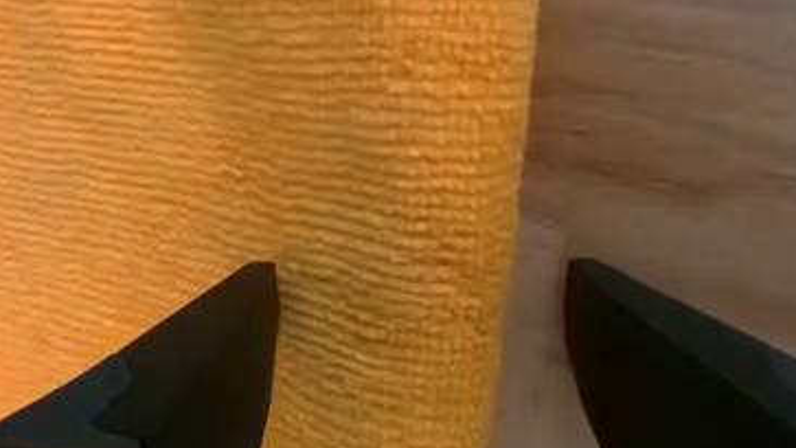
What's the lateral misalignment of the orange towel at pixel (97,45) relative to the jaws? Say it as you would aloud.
left two inches

